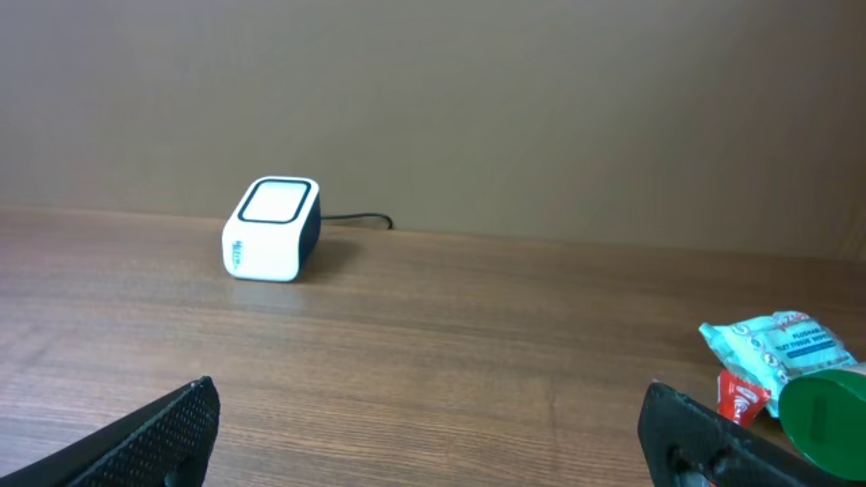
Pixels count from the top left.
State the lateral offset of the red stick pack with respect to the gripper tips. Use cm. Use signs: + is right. 23.6
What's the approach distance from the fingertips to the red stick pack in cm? 17.8
